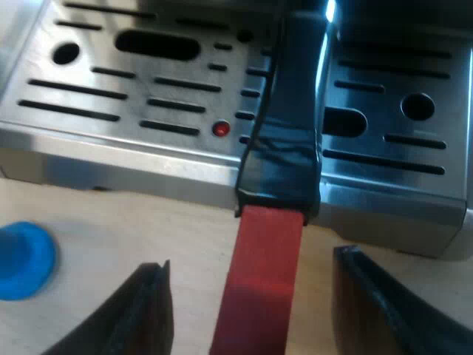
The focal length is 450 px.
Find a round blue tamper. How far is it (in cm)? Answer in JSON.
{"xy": [26, 245], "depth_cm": 28.1}
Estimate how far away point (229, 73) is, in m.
0.282
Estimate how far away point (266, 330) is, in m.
0.125
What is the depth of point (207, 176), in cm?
26.1
